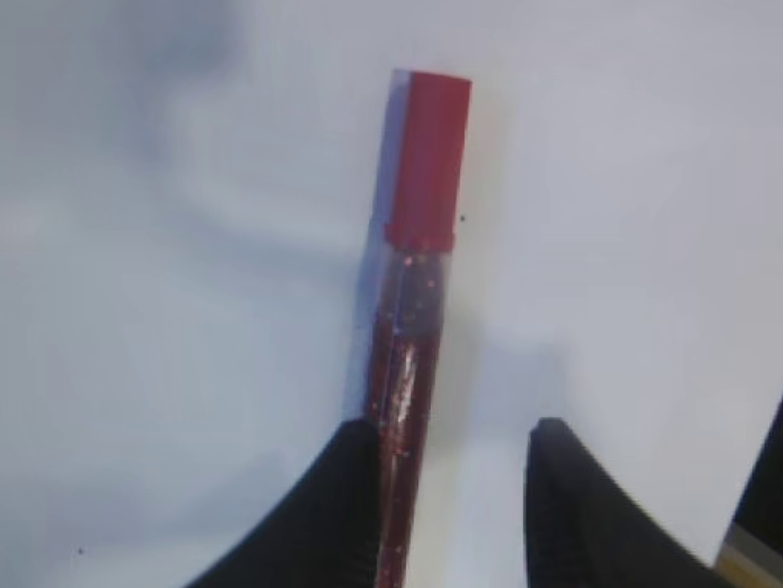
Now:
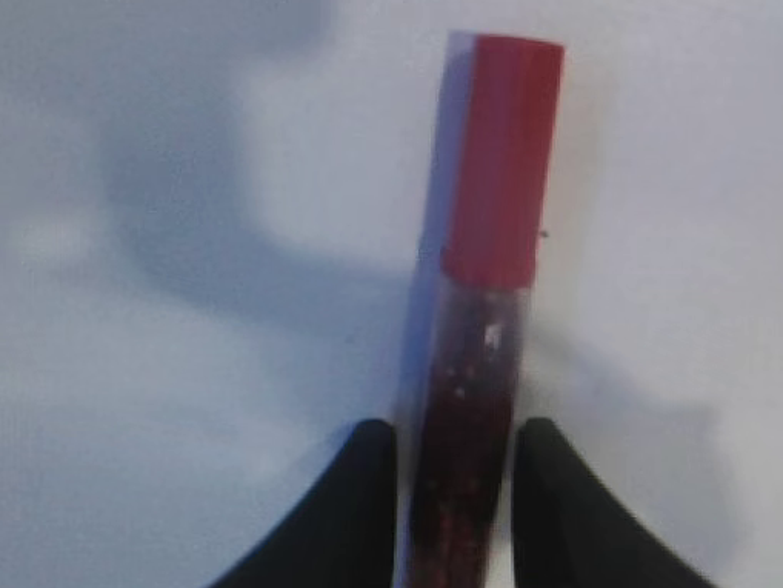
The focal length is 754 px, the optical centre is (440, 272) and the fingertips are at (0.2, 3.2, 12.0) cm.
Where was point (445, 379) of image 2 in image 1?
[385, 322]
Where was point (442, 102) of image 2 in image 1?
[387, 118]
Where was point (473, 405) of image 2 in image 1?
[406, 344]
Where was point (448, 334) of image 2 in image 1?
[388, 289]
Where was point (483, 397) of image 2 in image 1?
[415, 339]
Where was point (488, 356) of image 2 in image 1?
[418, 304]
